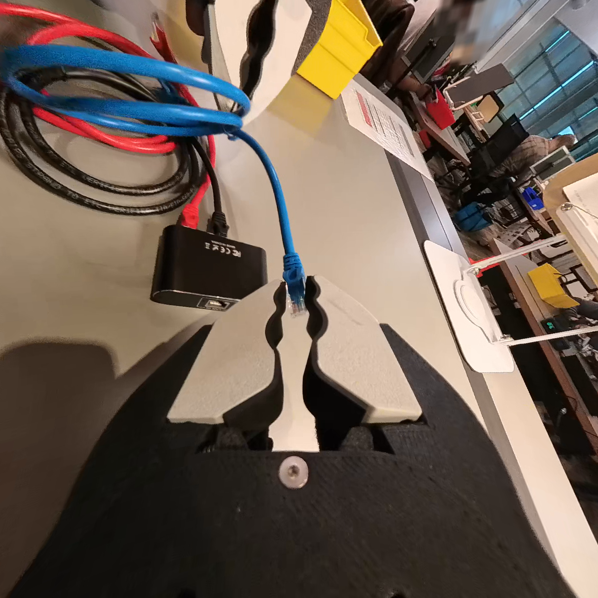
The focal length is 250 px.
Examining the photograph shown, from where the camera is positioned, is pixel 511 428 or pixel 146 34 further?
pixel 511 428

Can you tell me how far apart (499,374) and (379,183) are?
0.36m

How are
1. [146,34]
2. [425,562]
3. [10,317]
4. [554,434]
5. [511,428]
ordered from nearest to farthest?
[425,562], [10,317], [146,34], [511,428], [554,434]

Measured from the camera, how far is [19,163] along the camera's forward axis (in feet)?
0.50

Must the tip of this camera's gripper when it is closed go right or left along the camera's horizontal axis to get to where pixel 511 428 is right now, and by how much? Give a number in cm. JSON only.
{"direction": "right", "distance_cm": 29.4}

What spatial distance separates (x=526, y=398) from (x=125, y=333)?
0.56 meters

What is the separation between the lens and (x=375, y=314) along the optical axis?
284 mm

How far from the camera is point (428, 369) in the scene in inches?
3.01

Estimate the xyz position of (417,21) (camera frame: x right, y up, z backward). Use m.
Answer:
(0.753, 1.768, -1.598)

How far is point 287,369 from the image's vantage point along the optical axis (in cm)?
19.6

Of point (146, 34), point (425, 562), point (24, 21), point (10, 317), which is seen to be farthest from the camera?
point (146, 34)

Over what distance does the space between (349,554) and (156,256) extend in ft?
0.61

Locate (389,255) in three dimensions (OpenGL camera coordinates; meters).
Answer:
(0.128, 0.062, -0.355)

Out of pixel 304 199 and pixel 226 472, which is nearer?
pixel 226 472

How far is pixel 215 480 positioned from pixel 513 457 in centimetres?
42.8

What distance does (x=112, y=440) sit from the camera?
59 mm

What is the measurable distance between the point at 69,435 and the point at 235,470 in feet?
0.40

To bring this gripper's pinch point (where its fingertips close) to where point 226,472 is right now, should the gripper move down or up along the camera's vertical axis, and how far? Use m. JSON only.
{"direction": "down", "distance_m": 0.043}

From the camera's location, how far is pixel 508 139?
3.02m

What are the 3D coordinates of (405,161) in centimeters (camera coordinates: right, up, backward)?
(23.8, 30.8, -56.2)

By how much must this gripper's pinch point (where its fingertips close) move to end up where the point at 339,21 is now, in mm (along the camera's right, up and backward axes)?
(59, 394, -220)

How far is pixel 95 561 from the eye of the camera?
0.04 metres

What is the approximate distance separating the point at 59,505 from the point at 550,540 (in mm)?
474

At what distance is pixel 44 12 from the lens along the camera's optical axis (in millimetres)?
189

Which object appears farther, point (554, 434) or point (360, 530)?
point (554, 434)

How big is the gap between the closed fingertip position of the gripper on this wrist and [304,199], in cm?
19.0

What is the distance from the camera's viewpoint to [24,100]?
15.2 cm
